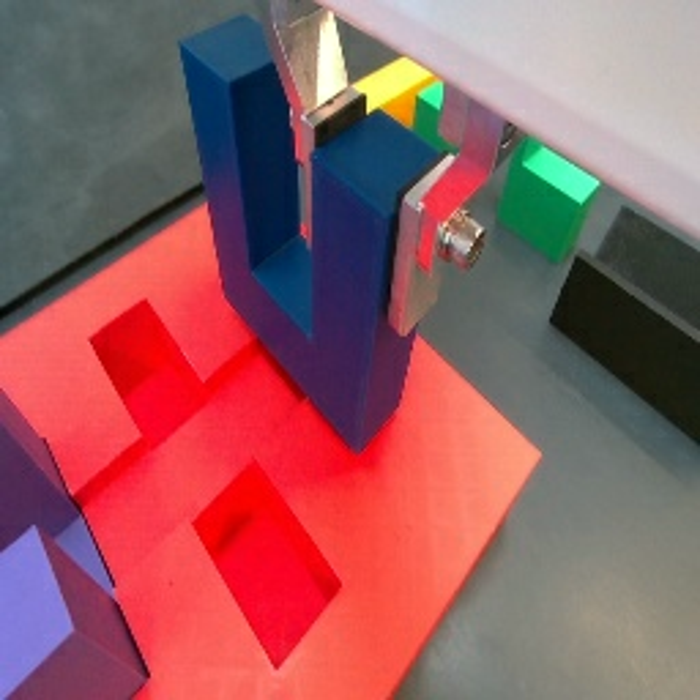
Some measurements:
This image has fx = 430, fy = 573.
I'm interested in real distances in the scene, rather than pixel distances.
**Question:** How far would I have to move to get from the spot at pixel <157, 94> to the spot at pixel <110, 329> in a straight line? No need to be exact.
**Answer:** 0.19m

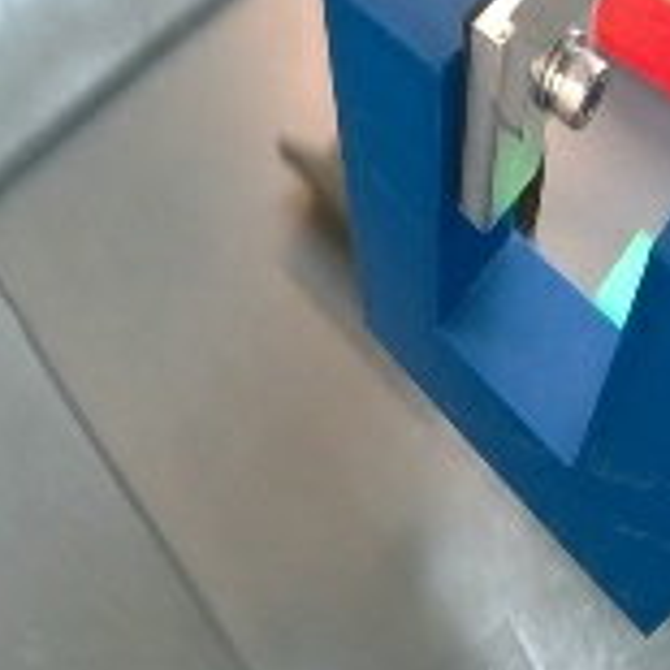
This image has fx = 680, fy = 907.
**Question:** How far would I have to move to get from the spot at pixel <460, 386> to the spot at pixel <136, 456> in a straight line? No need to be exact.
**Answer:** 0.23m

